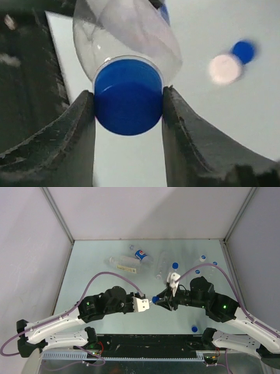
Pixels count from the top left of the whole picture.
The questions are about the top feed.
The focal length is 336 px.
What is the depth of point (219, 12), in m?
0.484
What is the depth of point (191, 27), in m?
0.479
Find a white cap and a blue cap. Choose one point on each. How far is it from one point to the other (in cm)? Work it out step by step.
White cap: at (225, 68), depth ~ 44.3 cm
Blue cap: at (129, 97), depth ~ 13.5 cm
Difference across the image ~ 12.6 cm
Depth difference = 44.3 - 13.5 = 30.8 cm
Distance = sqrt(difference across the image**2 + depth difference**2) = sqrt(12.6**2 + 30.8**2) = 33.3 cm
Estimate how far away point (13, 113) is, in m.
0.446
